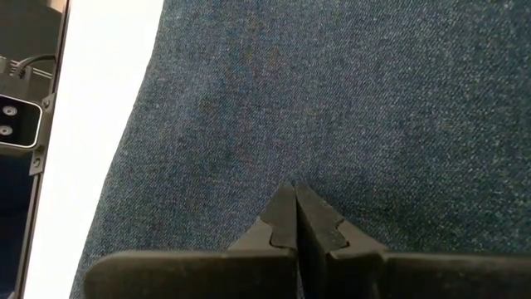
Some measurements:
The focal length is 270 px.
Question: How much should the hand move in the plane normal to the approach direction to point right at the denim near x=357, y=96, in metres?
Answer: Go 0.025 m right and 0.039 m up.

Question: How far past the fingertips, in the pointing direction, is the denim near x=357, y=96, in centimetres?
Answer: Something like 1.0 cm.

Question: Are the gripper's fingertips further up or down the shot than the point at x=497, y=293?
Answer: The gripper's fingertips are further up in the shot.

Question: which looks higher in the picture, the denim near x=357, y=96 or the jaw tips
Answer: The denim near x=357, y=96 is higher in the picture.

